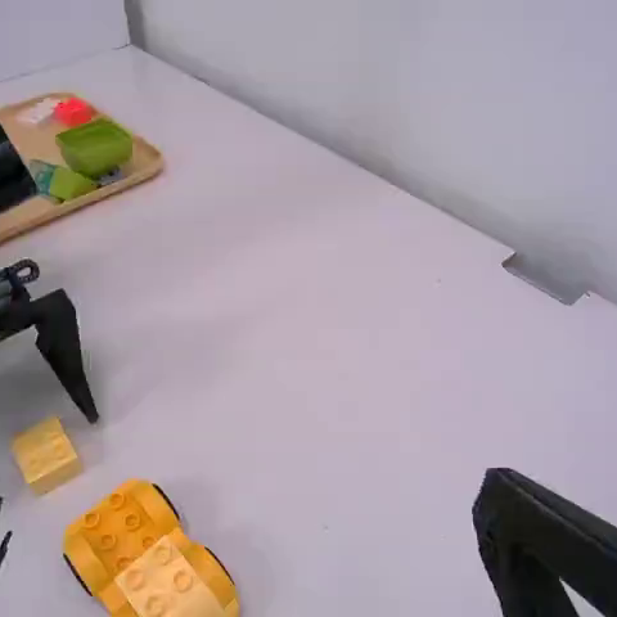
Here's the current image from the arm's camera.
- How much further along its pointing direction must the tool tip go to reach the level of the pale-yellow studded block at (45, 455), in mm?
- 167 millimeters.
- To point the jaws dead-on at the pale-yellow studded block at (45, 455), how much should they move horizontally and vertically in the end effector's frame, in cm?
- 11.8 centimeters to the left / 13.8 centimeters down.
